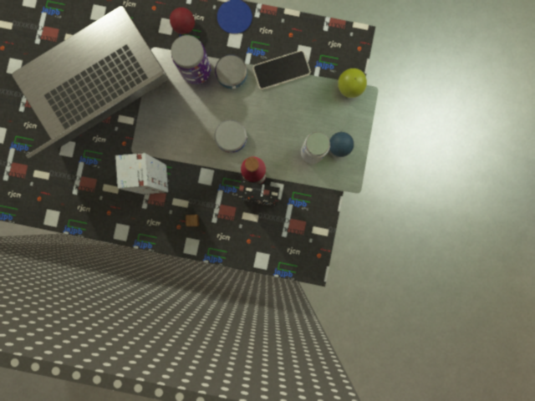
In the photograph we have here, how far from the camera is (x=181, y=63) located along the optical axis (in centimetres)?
107.9

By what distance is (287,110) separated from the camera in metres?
1.210

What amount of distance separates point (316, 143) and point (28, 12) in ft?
2.883

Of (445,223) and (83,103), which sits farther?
(445,223)

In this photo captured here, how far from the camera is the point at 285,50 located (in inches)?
47.98

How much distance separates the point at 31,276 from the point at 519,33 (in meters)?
2.269

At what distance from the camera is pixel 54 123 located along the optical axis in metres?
1.197

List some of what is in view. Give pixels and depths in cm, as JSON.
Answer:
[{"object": "can", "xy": [231, 71], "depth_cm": 118.0}, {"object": "coaster", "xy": [234, 17], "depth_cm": 121.9}]

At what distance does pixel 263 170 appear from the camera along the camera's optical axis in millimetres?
1051

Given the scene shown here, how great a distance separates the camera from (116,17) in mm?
1211

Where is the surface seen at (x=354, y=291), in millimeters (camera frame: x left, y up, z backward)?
(-399, -422, -2051)

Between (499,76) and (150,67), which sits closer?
(150,67)

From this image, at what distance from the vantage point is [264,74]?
1.206 meters

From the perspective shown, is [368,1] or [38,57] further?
[368,1]

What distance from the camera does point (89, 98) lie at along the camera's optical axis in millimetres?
1199

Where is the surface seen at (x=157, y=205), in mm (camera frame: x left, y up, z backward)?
(296, -12, -1198)

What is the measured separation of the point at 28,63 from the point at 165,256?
100.8 cm

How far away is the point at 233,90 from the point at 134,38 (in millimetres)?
304
